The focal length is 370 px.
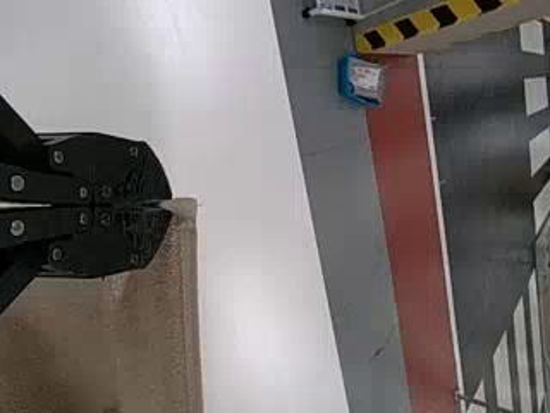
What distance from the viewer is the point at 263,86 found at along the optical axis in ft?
1.569

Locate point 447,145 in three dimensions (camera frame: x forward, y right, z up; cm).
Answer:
(306.3, 146.4, 51.7)

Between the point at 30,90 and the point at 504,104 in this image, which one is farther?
the point at 504,104

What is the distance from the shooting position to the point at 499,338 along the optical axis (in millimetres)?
4011

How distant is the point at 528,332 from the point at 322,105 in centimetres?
516.2

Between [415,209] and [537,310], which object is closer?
[415,209]

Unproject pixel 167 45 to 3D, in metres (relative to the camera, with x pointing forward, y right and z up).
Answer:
(0.387, -0.110, 0.165)

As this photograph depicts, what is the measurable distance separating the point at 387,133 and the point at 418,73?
702mm

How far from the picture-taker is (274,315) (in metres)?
0.485

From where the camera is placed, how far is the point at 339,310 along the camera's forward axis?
1.929 meters

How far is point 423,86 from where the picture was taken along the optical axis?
272.9cm

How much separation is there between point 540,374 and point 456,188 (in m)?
4.448

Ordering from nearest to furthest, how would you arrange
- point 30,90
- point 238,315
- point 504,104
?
point 30,90
point 238,315
point 504,104

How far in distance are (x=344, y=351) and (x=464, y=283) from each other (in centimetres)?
190.2

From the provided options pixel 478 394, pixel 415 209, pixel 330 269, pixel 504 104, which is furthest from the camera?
pixel 504 104

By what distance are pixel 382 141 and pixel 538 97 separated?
5.496m

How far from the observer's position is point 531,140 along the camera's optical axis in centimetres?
547.9

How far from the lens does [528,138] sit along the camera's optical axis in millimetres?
5290

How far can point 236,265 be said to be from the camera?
443 mm

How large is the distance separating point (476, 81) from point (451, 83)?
0.762m

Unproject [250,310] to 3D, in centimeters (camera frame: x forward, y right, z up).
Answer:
(45.7, -3.0, -12.7)

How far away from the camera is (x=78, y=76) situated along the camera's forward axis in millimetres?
329
